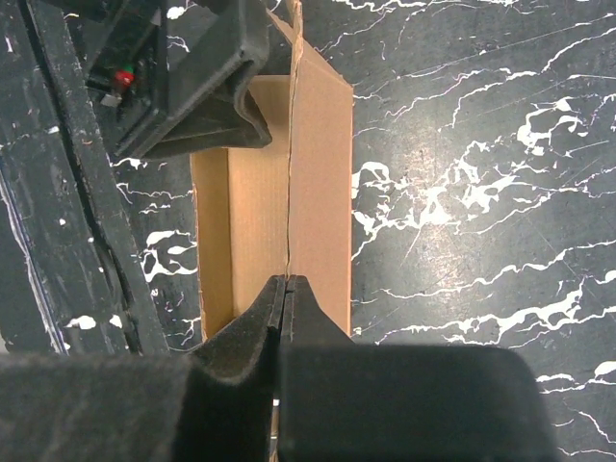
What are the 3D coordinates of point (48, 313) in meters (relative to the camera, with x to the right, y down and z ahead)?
(-0.232, 0.074, 0.369)

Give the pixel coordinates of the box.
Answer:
[261, 192]

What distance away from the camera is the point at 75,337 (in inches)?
14.63

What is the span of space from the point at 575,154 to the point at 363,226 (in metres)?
0.156

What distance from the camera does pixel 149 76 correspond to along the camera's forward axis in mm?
166

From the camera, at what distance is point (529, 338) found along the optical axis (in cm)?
31.1

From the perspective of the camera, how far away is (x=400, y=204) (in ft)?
1.023

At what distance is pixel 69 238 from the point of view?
36.0 centimetres

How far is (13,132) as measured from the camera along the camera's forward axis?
35.3cm

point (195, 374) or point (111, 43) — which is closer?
point (195, 374)

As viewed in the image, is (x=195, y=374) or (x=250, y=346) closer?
(x=195, y=374)

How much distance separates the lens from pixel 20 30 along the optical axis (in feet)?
1.118

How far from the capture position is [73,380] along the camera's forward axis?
0.031 m

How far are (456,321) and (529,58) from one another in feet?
0.640

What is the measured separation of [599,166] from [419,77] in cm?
14.0

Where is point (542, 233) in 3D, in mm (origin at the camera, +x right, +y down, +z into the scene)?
(170, 2, 300)

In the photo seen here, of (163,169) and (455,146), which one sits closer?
(455,146)

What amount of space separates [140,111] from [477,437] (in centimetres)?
17.5
